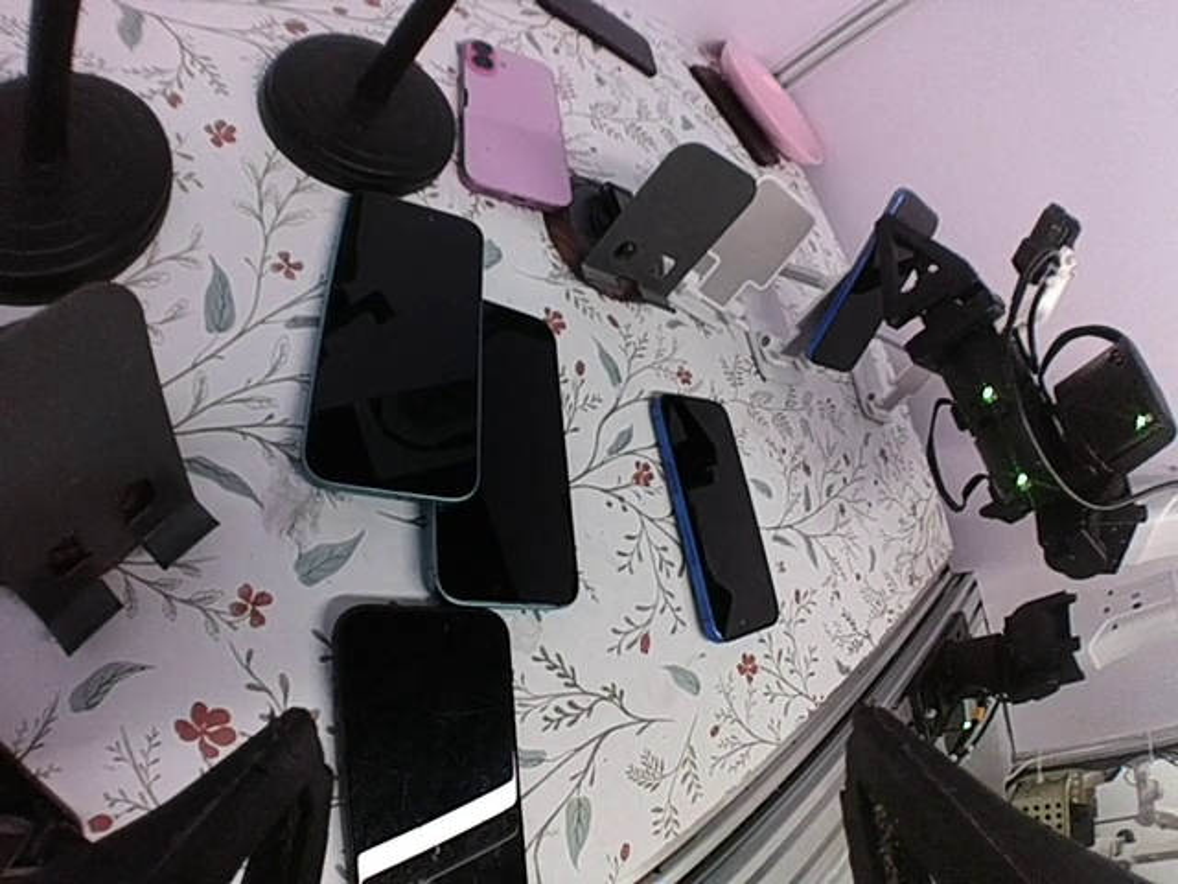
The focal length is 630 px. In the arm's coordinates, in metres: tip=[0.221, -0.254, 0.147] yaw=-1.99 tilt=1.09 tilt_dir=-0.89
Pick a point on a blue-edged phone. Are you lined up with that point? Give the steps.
Blue-edged phone: at (729, 575)
Spot straight below the gripper: (319, 722)
Offset right in the image ≈ 0.218 m
Offset up in the image ≈ 0.087 m
Image right, in the arm's axes = (cos(yaw), sin(yaw)) = (cos(-1.99), sin(-1.99)) = (-0.407, -0.913)
Image up, in the arm's axes = (-sin(yaw), cos(yaw)) = (0.913, -0.407)
Move = offset right × image right + offset up × image up = 0.218 × (-0.407, -0.913) + 0.087 × (0.913, -0.407) = (-0.009, -0.234) m
New position = tip + move = (0.221, -0.254) + (-0.009, -0.234) = (0.212, -0.488) m
Length of the move = √((-0.009)² + (-0.234)²) = 0.234 m
Lined up (within 0.02 m)? 0.234 ≥ 0.02, so no
